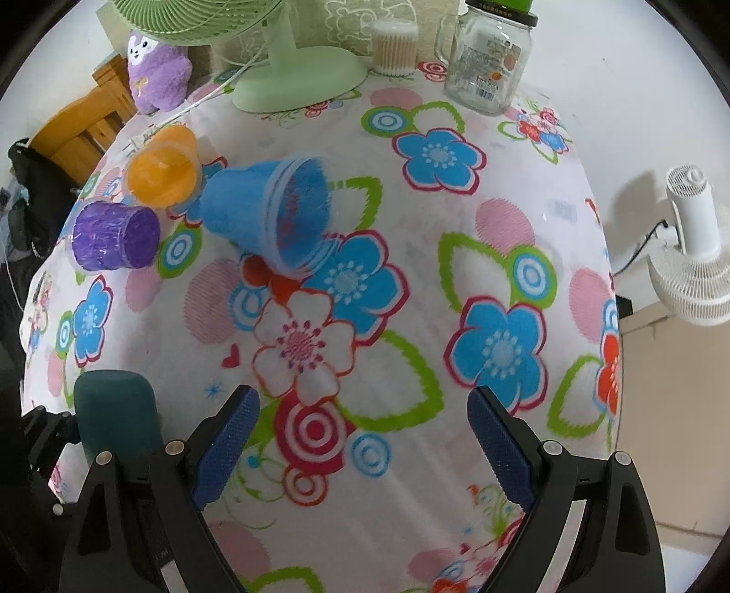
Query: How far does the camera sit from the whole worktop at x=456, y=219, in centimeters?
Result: Around 19.9 centimeters
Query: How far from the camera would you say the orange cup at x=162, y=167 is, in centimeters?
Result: Around 20.8 centimeters
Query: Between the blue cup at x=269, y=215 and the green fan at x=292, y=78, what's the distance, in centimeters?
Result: Around 25.5 centimeters
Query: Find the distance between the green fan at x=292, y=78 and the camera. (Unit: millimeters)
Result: Around 240 millimeters
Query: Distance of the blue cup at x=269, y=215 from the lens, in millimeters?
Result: Around 132 millimeters
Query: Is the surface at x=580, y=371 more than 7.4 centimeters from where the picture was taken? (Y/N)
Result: Y
